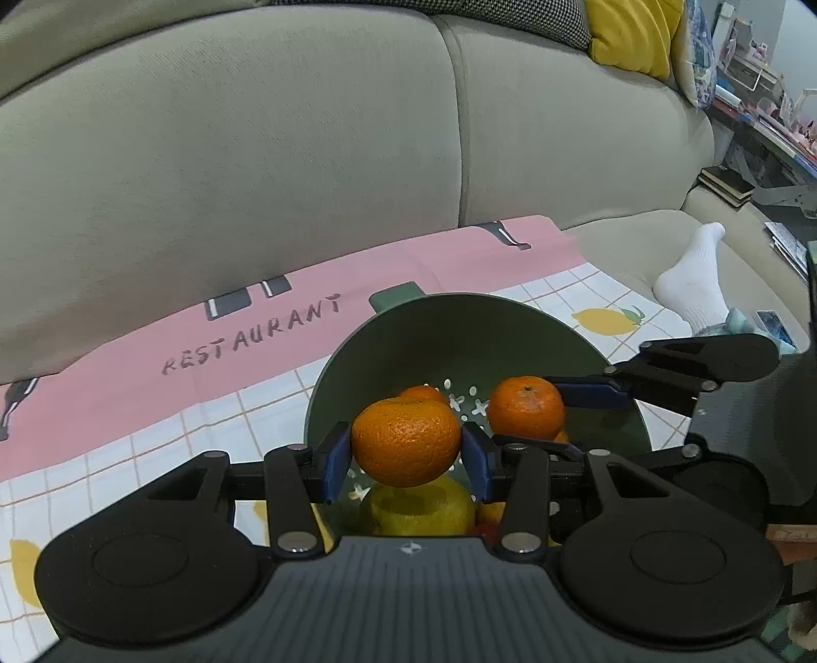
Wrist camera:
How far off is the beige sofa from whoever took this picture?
0.25 m
